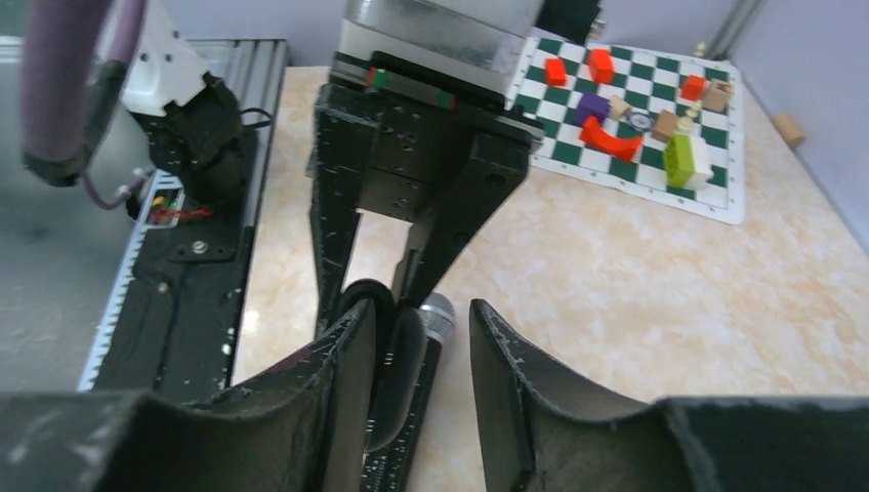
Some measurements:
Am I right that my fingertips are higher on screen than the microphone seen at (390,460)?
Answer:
Yes.
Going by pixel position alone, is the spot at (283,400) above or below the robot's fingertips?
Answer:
Below.
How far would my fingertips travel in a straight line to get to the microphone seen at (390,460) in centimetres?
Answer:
25.0 cm.
